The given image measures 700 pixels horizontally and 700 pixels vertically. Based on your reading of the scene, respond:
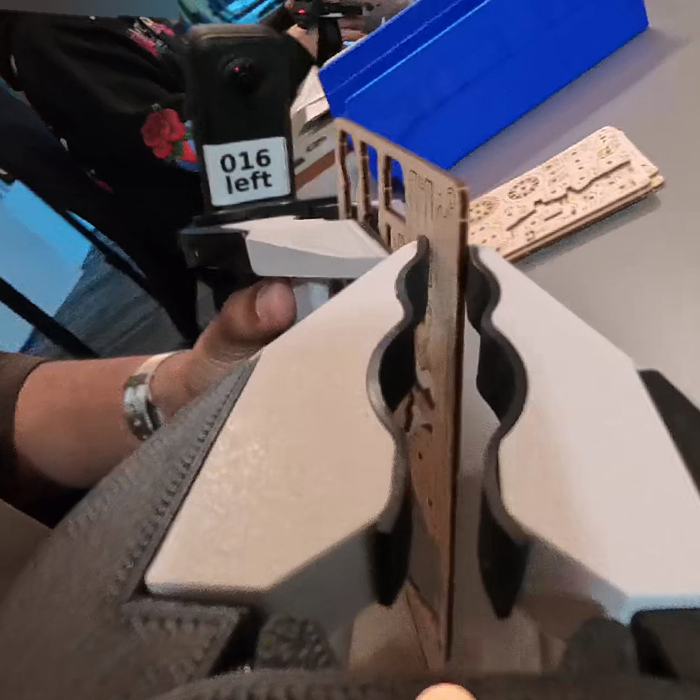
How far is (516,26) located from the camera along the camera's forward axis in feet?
1.54

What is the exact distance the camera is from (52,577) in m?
0.07

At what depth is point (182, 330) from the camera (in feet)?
4.15

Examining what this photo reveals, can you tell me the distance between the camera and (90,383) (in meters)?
0.40

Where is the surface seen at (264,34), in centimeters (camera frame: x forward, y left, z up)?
(27.3, 3.5, 14.4)

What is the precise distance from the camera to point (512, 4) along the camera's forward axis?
457mm

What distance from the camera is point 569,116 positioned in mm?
468

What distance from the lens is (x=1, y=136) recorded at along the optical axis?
43.20 inches

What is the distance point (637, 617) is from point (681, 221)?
0.30 meters

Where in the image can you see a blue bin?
(494, 37)

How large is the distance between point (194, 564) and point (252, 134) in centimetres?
25.7

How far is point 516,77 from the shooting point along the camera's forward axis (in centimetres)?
49.6

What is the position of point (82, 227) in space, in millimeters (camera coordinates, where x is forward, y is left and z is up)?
(1712, 666, 338)
